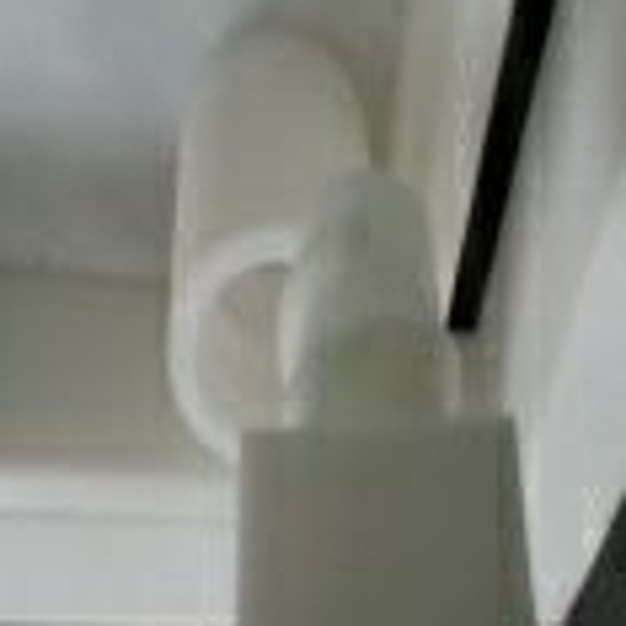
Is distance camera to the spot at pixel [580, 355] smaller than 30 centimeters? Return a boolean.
True
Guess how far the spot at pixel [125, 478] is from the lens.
Approximately 14.4 centimeters.
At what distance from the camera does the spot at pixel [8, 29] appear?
Approximately 13.4 centimeters.
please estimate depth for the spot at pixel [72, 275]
Approximately 15.7 centimeters.
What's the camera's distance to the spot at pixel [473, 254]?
Approximately 16.2 centimeters.
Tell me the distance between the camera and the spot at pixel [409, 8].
Approximately 13.6 centimeters.
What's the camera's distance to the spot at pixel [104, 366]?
Approximately 15.1 centimeters.
